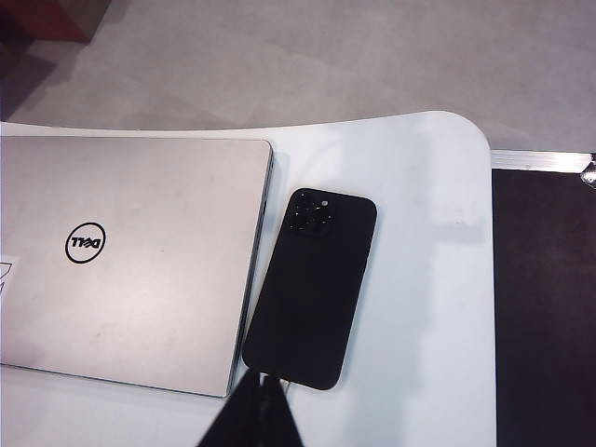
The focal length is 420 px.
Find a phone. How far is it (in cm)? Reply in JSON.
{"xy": [312, 284], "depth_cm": 34.6}
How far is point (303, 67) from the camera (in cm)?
134.3
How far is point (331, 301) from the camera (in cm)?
34.0
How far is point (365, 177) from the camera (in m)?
0.394
